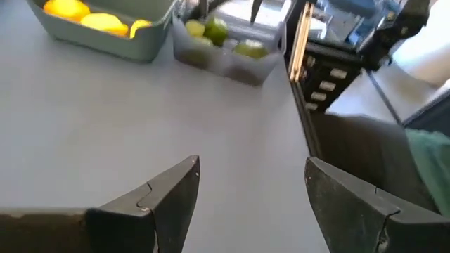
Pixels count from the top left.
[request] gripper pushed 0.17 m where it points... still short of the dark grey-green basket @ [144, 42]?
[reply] yes
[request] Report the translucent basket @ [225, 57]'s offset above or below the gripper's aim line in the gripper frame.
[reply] To bring the jaws onto the translucent basket @ [225, 57] vertically in the wrist view, the gripper should travel 0.038 m up.
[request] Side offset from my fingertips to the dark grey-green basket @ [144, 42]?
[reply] The left/right displacement of the dark grey-green basket @ [144, 42] relative to the tool tip is 0.137 m to the left.
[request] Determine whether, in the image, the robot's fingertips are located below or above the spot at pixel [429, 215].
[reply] In the image, the robot's fingertips are above the spot at pixel [429, 215].
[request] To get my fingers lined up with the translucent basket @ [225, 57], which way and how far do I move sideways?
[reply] To line the gripper up with the translucent basket @ [225, 57], it needs to move 0.014 m to the left.
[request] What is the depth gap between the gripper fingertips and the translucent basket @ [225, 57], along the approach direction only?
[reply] Depth-wise, along the approach, the translucent basket @ [225, 57] lies in front of the fingers by 0.304 m.
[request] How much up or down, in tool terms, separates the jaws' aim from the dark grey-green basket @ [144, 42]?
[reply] The end-effector-frame vertical offset from the gripper line to the dark grey-green basket @ [144, 42] comes out to 0.062 m up.
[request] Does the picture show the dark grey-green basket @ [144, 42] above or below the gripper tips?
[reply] The dark grey-green basket @ [144, 42] appears above the gripper tips in the picture.
